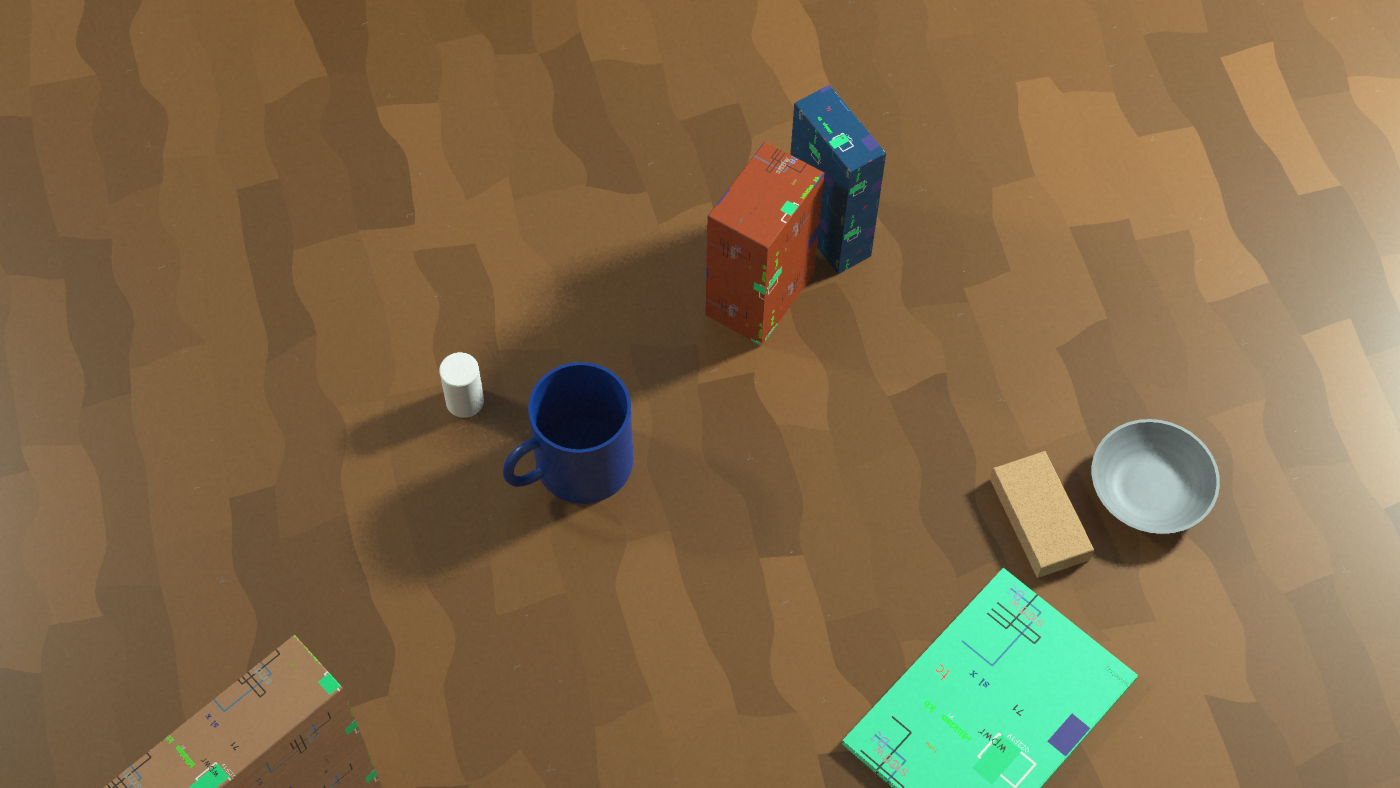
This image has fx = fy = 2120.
* **the surface at (218, 746) depth:** 1.52 m
* **true distance the mug at (577, 422) to the box at (844, 175):** 0.34 m
* **the cylinder at (461, 385) distance from lens:** 1.92 m
